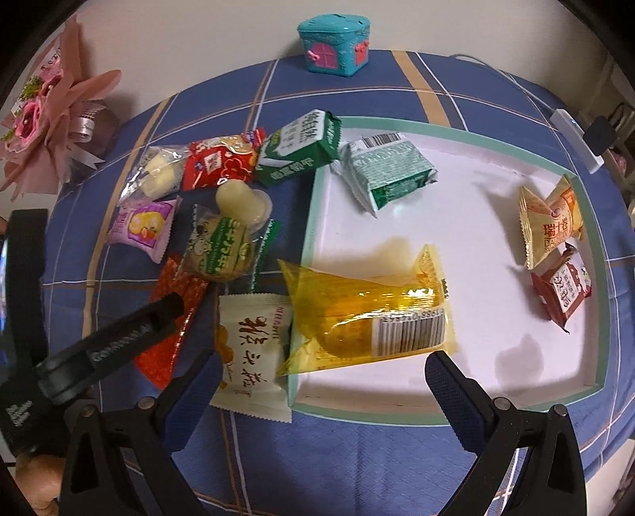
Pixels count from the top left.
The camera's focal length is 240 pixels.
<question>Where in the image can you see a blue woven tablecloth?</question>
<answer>(357, 468)</answer>
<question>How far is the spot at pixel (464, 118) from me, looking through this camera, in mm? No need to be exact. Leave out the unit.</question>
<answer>202</answer>
